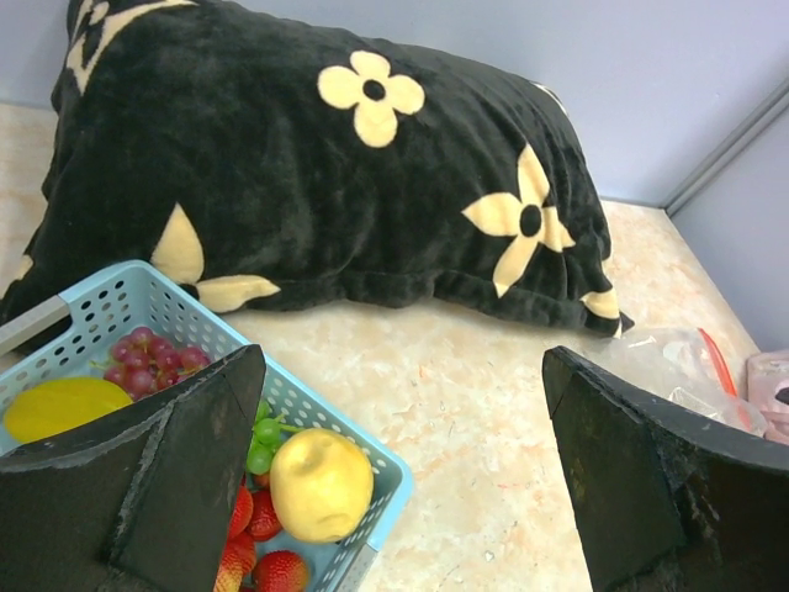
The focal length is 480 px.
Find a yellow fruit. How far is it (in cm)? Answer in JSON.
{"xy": [322, 474], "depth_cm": 32.2}
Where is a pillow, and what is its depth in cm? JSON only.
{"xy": [291, 165], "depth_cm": 41.1}
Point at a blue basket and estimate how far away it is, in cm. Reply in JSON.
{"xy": [125, 296], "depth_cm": 40.0}
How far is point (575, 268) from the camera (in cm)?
54.9
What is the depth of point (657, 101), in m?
0.771
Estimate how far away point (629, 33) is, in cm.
66.5
